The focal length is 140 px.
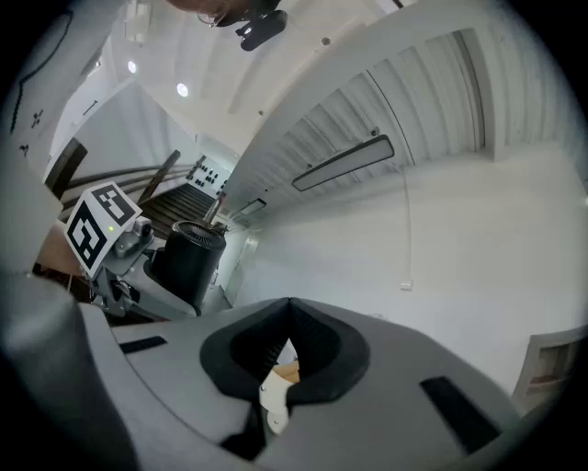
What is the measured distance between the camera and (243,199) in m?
3.56

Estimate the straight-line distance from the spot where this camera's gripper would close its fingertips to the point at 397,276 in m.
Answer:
1.25

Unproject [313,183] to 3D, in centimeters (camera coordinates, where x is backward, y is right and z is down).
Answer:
(-161.1, 25.1, -56.7)

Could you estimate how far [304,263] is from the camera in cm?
189.1

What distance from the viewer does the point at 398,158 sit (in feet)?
4.07

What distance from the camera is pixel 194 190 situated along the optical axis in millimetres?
4112

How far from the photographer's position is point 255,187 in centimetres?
283.4

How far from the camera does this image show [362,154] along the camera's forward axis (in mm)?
1025

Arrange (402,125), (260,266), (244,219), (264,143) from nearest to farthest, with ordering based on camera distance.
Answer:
1. (402,125)
2. (264,143)
3. (260,266)
4. (244,219)

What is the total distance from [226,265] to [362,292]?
518.5cm

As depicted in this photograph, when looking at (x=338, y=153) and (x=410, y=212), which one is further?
(x=338, y=153)

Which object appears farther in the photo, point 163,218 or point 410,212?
point 163,218

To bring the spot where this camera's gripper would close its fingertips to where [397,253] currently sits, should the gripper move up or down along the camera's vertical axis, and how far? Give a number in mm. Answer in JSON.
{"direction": "down", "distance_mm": 146}

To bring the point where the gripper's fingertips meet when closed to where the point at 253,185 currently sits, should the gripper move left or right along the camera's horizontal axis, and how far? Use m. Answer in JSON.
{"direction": "left", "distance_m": 0.832}

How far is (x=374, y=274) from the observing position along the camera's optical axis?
1.11m

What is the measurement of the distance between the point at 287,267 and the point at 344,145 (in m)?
1.86

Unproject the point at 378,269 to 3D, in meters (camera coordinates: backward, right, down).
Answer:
(-1.109, 0.765, 0.346)

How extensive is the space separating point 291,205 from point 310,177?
156.1 cm

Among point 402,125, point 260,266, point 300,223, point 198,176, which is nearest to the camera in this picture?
point 402,125

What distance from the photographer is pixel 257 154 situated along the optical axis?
5.365 ft

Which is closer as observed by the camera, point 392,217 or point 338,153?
point 392,217

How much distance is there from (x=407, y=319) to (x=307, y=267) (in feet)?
4.17

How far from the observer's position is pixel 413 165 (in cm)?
119.6

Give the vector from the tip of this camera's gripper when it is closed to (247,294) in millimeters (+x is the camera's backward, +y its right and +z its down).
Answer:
(-2594, -949, 1304)

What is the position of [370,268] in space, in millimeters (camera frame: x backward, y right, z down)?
(-1169, 724, 349)

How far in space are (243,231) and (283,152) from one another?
4008 mm

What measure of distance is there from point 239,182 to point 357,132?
212.4 cm
